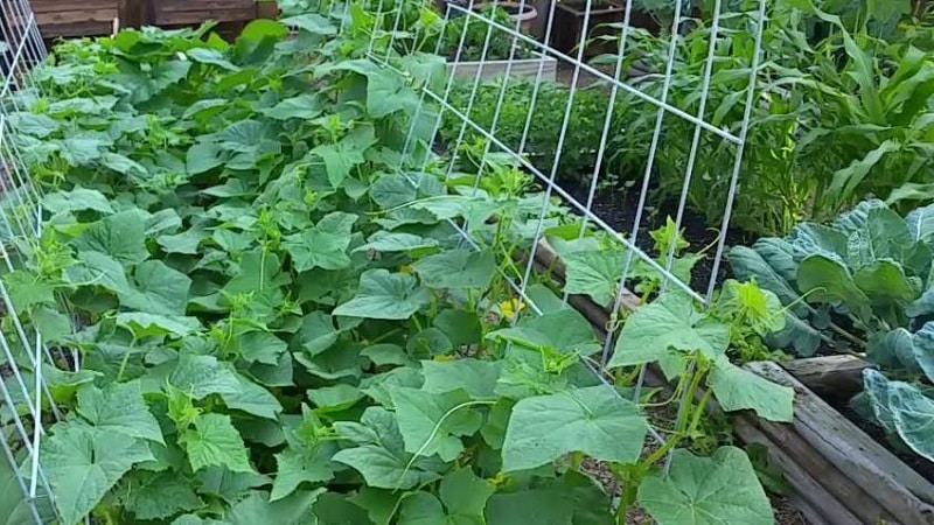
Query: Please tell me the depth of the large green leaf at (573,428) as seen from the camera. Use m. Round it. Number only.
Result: 1.8
